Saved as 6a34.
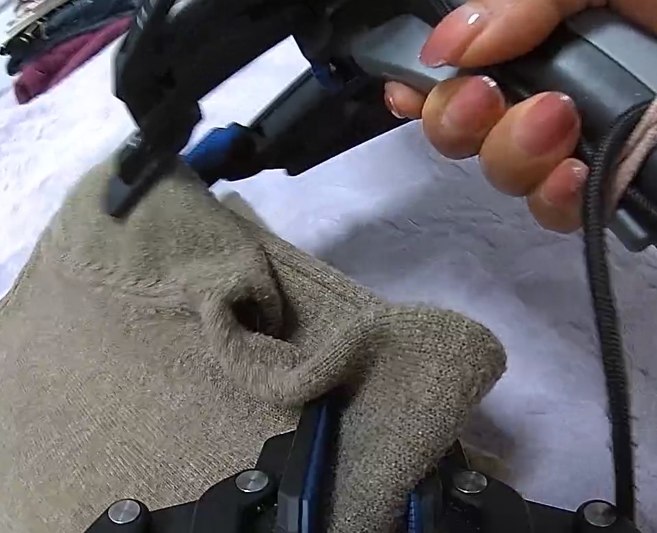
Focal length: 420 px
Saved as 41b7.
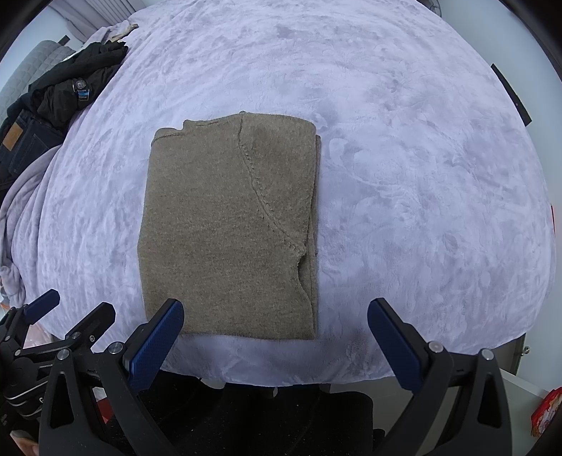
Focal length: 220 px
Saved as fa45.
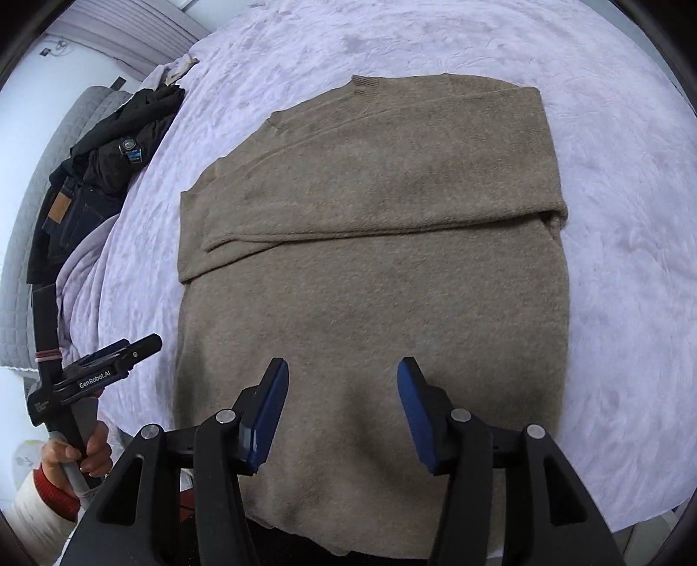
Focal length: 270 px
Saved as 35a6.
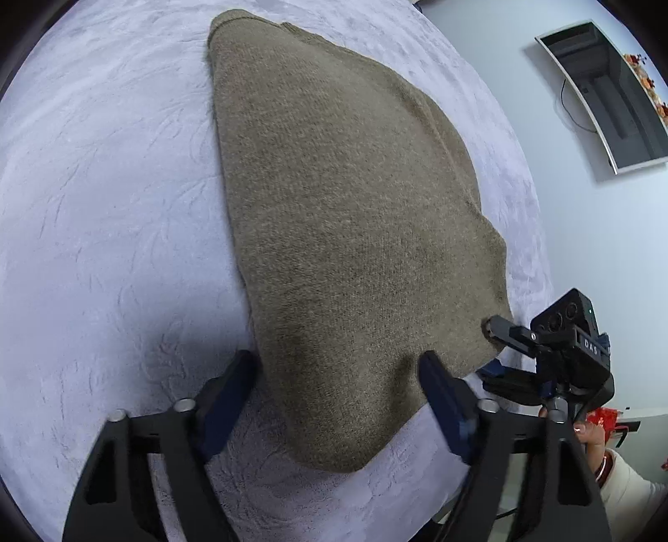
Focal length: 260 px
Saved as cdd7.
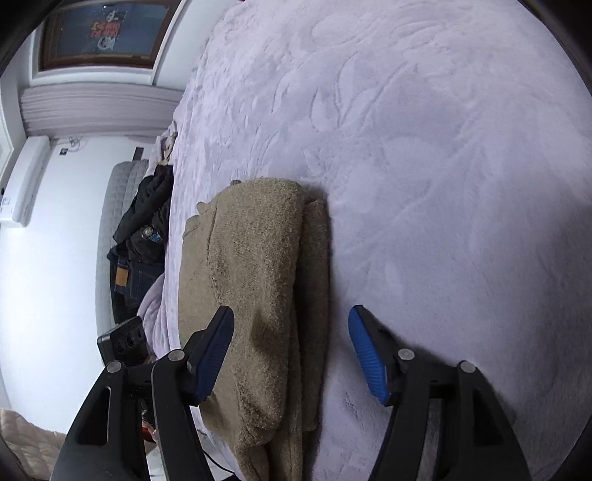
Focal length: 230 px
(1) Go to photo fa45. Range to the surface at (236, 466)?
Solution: 0.063m
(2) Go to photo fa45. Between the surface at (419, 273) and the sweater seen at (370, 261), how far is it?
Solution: 0.039m
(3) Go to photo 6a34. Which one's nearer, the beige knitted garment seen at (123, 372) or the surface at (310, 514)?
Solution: The surface at (310, 514)
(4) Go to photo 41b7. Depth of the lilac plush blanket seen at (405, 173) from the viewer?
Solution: 0.238m
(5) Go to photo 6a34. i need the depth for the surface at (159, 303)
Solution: 0.163m
